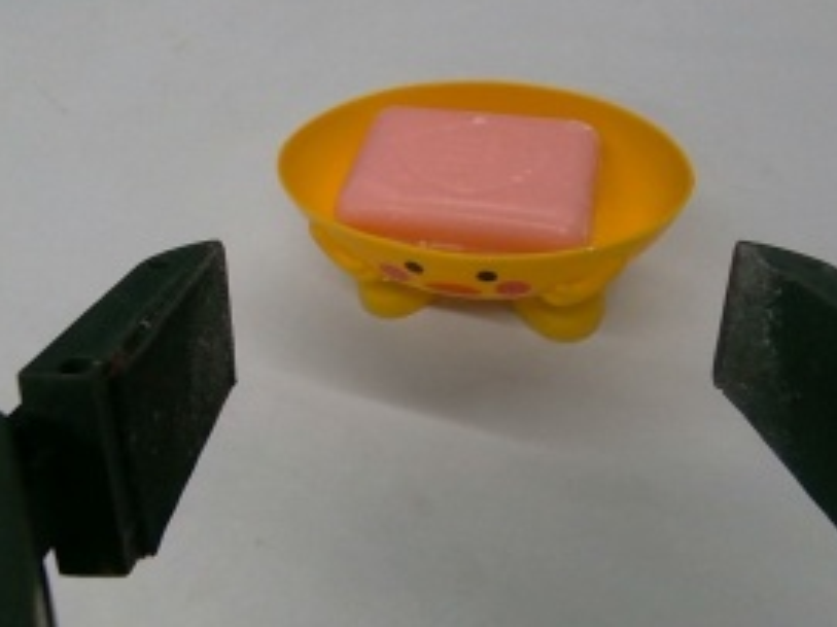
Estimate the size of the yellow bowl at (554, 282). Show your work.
Real span ≈ 11.6 cm
Edge pixels: (283, 178), (666, 227)
Apparent span = sqrt((666 - 283)^2 + (227 - 178)^2) = 386 px
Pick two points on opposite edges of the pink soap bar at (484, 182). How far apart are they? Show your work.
Real span ≈ 7.3 cm
Edge pixels: (352, 171), (592, 191)
Apparent span = sqrt((592 - 352)^2 + (191 - 171)^2) = 241 px
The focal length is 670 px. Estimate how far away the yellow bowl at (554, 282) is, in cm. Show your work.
Depth = focal length * real span / apparent span = 670 * 11.6 / 386 = 20.1 cm
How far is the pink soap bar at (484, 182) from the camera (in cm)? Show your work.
Depth = focal length * real span / apparent span = 670 * 7.3 / 241 = 20.3 cm
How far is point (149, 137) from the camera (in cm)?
32.6
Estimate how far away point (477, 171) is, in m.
0.203
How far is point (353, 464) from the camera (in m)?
0.210
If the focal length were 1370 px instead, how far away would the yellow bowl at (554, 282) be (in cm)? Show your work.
Depth = focal length * real span / apparent span = 1370 * 11.6 / 386 = 41.2 cm
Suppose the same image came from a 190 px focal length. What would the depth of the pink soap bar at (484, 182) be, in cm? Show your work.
Depth = focal length * real span / apparent span = 190 * 7.3 / 241 = 5.8 cm
